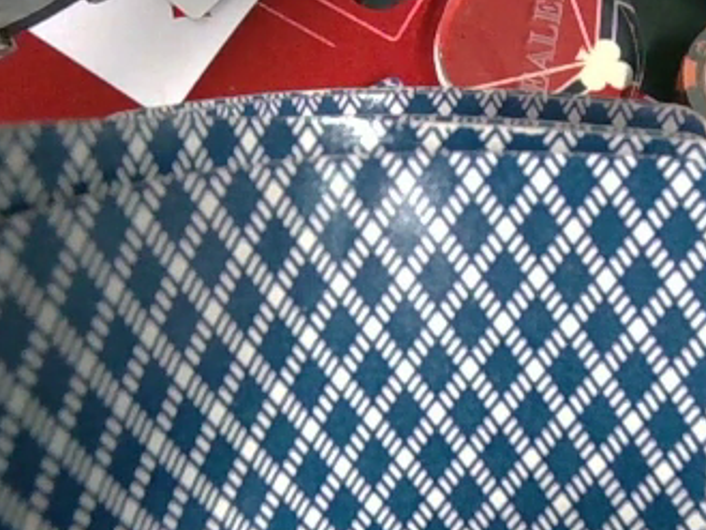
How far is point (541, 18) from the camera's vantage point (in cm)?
23.7

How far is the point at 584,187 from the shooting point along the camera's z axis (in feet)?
0.192

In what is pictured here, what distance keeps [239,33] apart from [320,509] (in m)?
0.198

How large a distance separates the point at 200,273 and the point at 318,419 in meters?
0.013

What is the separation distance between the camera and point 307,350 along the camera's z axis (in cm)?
5.8

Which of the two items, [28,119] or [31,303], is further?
[28,119]

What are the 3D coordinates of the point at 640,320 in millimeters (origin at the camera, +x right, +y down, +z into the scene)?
(21, 4, 59)

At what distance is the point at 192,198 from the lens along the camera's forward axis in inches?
2.13

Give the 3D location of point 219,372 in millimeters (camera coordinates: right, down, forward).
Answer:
(-9, 7, 56)

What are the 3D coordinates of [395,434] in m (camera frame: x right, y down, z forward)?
(0.003, 0.012, 0.059)

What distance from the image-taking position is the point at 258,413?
0.189 feet

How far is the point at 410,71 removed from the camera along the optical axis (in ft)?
0.779

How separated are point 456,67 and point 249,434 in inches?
7.60

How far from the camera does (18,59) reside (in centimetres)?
23.3

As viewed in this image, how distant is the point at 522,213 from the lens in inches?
2.30

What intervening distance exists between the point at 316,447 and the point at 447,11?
199mm

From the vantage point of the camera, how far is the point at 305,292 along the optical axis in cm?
5.7

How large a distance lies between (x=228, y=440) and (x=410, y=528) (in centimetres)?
1.4

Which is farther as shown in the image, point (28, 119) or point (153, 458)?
point (28, 119)

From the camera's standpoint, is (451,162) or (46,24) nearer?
(451,162)

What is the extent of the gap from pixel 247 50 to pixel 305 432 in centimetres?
19.4
